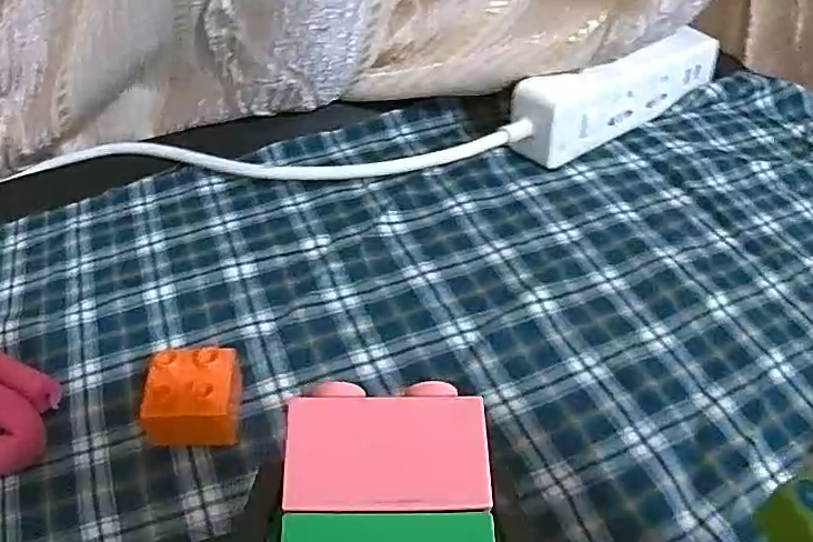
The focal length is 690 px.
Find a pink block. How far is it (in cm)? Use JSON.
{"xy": [355, 455], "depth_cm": 10.1}
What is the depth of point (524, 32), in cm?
36.0
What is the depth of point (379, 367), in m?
0.262
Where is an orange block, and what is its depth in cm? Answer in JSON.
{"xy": [189, 391], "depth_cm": 23.0}
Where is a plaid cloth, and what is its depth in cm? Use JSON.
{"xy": [689, 266], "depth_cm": 29.6}
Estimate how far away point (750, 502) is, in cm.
20.6
